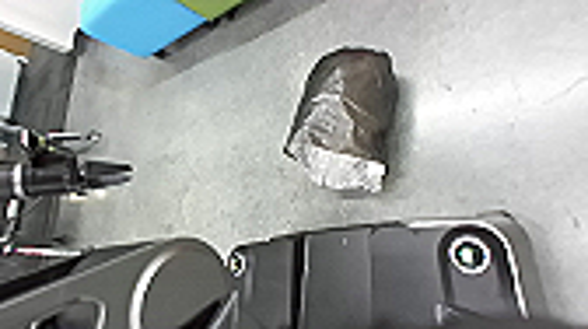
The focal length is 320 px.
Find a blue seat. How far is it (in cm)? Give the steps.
Pixel: (138, 26)
Edge pixels: (82, 28), (190, 28)
Size in the image = 190 − 82 = 108 px
True size ≈ 51.5 cm
Distance from the camera = focal length × true size / size in the image = 320 × 51.5 / 108 = 152.6 cm
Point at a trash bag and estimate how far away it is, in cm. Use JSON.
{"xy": [334, 145], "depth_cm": 78.5}
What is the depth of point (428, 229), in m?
0.546
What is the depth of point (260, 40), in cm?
134.9
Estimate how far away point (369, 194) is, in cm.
91.5
